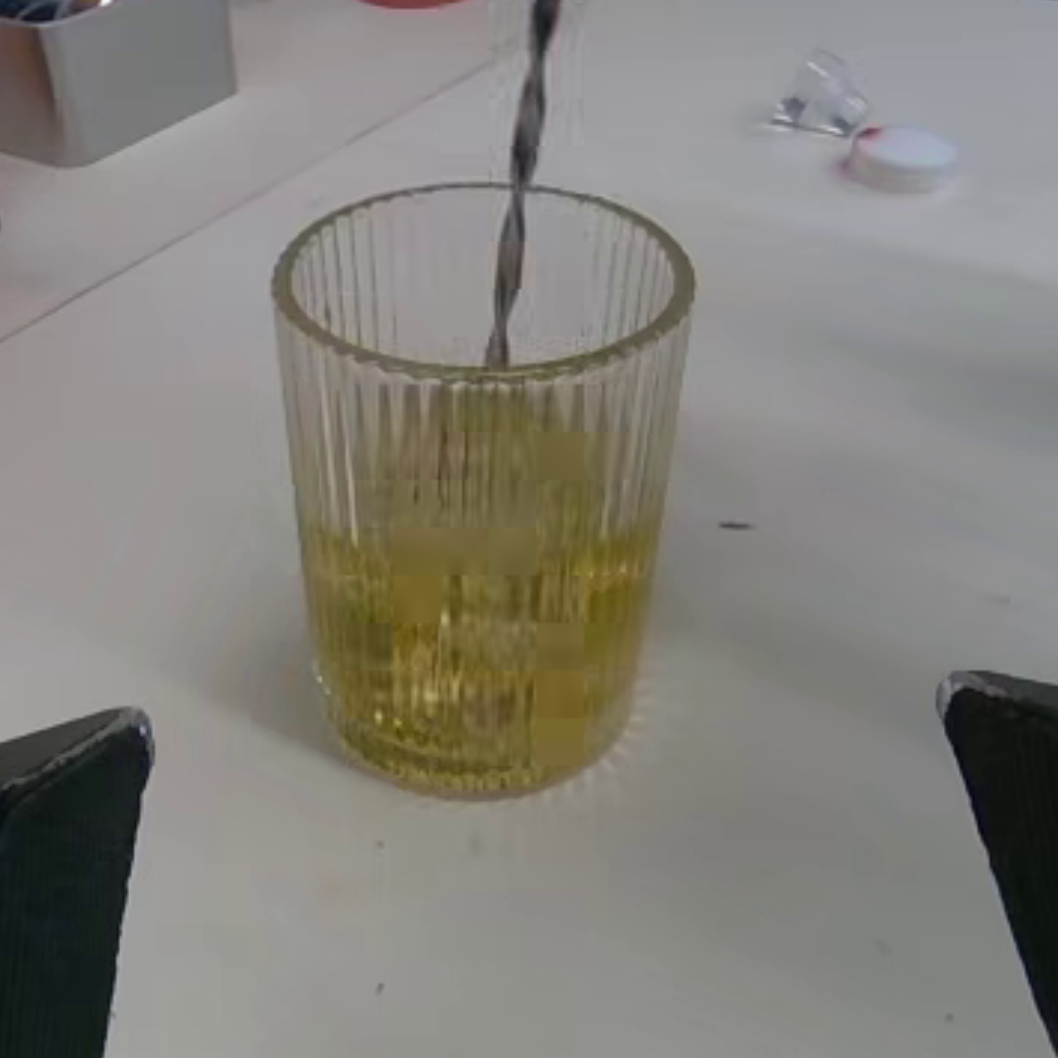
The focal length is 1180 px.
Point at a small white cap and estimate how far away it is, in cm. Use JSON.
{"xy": [895, 159], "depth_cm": 42.4}
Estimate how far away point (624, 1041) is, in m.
0.188
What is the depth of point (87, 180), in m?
0.449
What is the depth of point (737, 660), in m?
0.253
